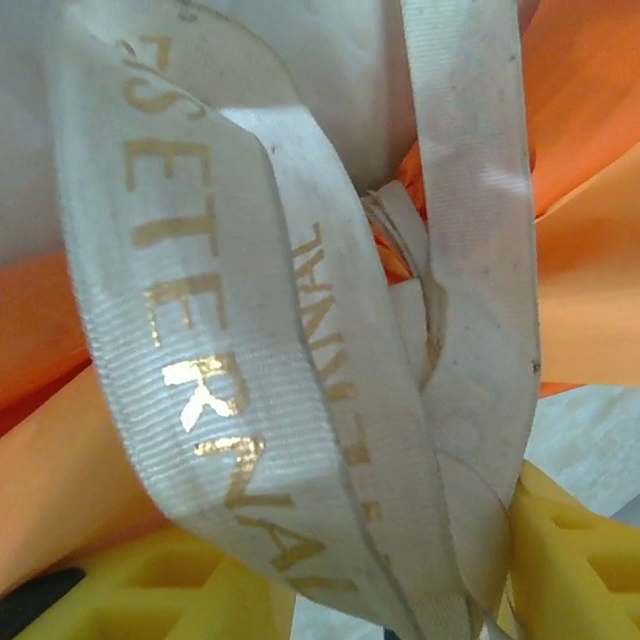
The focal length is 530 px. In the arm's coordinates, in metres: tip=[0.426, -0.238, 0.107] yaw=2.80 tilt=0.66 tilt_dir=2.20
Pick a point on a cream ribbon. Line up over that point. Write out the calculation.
Cream ribbon: pixel (250, 387)
Where the gripper would land: (233, 256)
Gap right in the picture ≈ -0.017 m, after correcting for the viewing angle (in raw pixels, the point is right of the landing spot)
Gap up in the picture ≈ 0.043 m, after correcting for the viewing angle (in raw pixels, the point is below the landing spot)
Picture right, in the arm's axes = (cos(yaw), sin(yaw)) = (cos(2.80), sin(2.80)) = (-0.942, 0.335)
Picture up, in the arm's axes = (-sin(yaw), cos(yaw)) = (-0.335, -0.942)
Move = gap right * picture right + gap up * picture up = -0.017 * (-0.942, 0.335) + 0.043 * (-0.335, -0.942) = (0.002, -0.046) m
Goal = tip + move = (0.426, -0.238) + (0.002, -0.046) = (0.428, -0.284) m
Length of the move = sqrt(0.002^2 + (-0.046)^2) = 0.046 m
Already lined up (within 0.02 m)? 0.046 >= 0.02, so no
